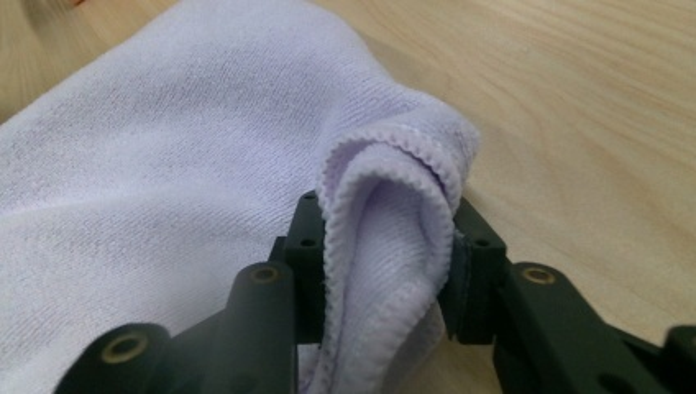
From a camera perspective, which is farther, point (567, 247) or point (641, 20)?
point (641, 20)

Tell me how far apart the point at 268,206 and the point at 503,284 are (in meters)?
0.080

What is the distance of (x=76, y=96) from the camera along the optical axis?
0.155 m

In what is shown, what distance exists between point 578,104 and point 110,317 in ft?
0.526

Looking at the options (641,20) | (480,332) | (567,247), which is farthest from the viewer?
(641,20)

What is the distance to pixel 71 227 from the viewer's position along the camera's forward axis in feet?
0.398

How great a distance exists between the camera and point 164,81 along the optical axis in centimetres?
15.6

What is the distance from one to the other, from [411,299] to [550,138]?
0.079 metres

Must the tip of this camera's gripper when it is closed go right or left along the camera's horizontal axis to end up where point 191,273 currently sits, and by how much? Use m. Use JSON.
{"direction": "left", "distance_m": 0.058}

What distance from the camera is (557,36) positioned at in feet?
0.439

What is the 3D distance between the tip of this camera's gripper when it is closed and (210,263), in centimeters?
5.5

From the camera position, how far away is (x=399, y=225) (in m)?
0.085

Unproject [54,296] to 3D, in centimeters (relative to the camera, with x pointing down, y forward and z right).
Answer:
(3.0, 10.7, -8.8)

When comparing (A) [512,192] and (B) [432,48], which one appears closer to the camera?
(A) [512,192]

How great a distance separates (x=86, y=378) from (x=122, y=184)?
0.360 ft

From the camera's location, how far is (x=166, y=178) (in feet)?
0.453

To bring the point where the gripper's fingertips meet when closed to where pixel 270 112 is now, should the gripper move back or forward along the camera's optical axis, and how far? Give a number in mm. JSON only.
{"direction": "forward", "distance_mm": 30}

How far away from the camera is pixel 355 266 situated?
0.271 ft

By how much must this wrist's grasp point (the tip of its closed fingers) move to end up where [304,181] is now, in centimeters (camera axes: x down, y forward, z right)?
(-1.2, 1.2, -2.4)

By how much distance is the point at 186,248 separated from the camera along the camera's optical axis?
0.116 meters

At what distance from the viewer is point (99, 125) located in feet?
0.502

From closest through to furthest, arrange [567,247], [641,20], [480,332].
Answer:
[480,332], [567,247], [641,20]

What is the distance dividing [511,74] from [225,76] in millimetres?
115

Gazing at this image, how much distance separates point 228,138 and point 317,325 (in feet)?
0.313

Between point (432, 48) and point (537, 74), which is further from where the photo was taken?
point (432, 48)

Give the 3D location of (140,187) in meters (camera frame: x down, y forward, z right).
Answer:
(-0.003, 0.136, -0.080)

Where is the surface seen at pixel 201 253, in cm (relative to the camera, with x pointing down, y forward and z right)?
(1.9, 11.6, -4.8)
